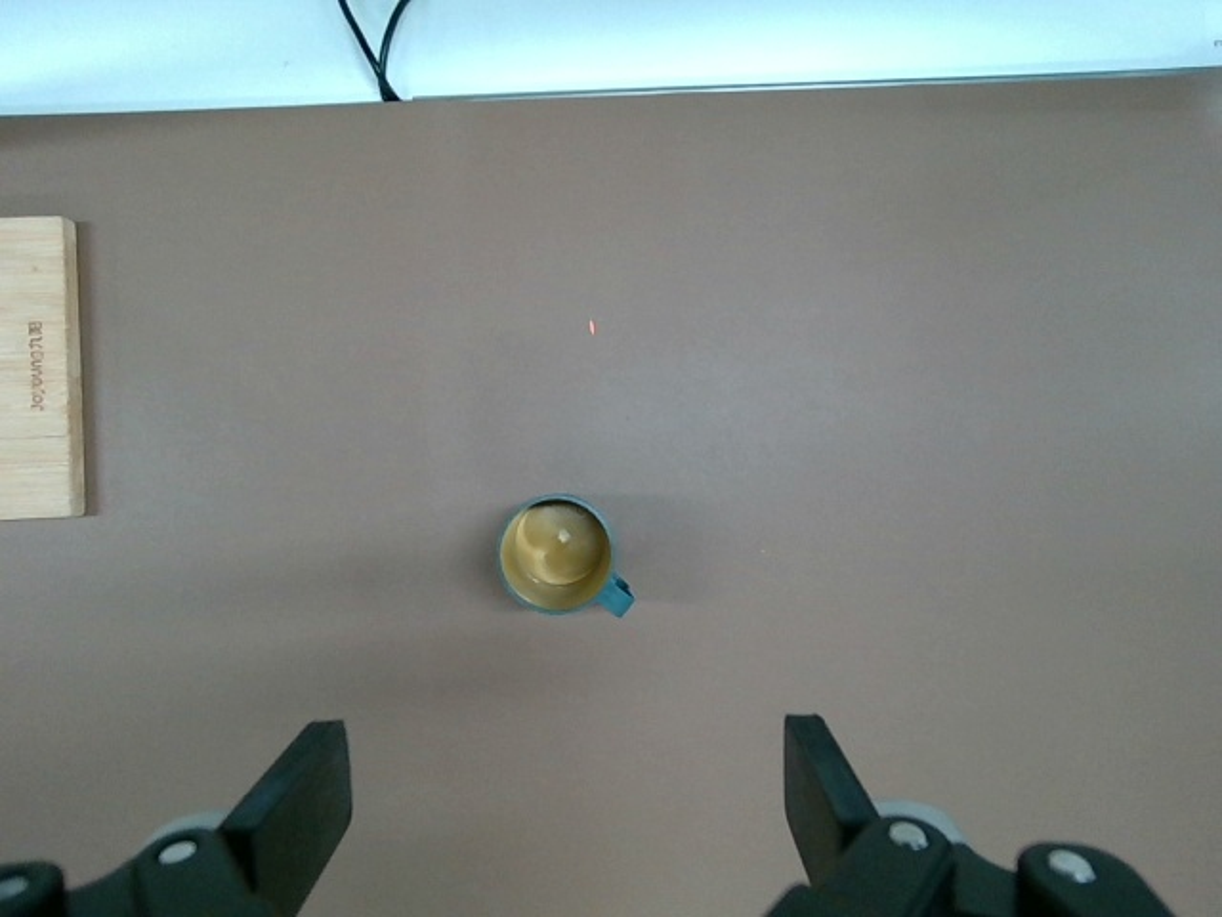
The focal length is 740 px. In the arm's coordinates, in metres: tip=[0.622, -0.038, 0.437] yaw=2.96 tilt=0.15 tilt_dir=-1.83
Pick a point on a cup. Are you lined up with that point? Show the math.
Cup: pixel (558, 543)
Spot straight below the gripper: (591, 553)
Error right in the picture ≈ -0.027 m
Error up in the picture ≈ 0.007 m
Picture right, in the arm's axes = (cos(yaw), sin(yaw)) = (cos(2.96), sin(2.96)) = (-0.984, 0.181)
Picture up, in the arm's axes = (-sin(yaw), cos(yaw)) = (-0.181, -0.984)
Move = error right * picture right + error up * picture up = -0.027 * (-0.984, 0.181) + 0.007 * (-0.181, -0.984) = (0.025, -0.012) m
New position = tip + move = (0.622, -0.038) + (0.025, -0.012) = (0.647, -0.050) m
Distance to move = sqrt(0.025^2 + (-0.012)^2) = 0.028 m
Lined up (within 0.02 m)? 0.028 >= 0.02, so no
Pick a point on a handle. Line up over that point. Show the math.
Handle: pixel (617, 597)
Spot straight below the gripper: (591, 553)
Error right in the picture ≈ 0.019 m
Error up in the picture ≈ -0.025 m
Picture right, in the arm's axes = (cos(yaw), sin(yaw)) = (cos(2.96), sin(2.96)) = (-0.984, 0.181)
Picture up, in the arm's axes = (-sin(yaw), cos(yaw)) = (-0.181, -0.984)
Move = error right * picture right + error up * picture up = 0.019 * (-0.984, 0.181) + (-0.025) * (-0.181, -0.984) = (-0.014, 0.028) m
New position = tip + move = (0.622, -0.038) + (-0.014, 0.028) = (0.608, -0.010) m
Distance to move = sqrt((-0.014)^2 + 0.028^2) = 0.031 m
Already lined up (within 0.02 m)? 0.031 >= 0.02, so no
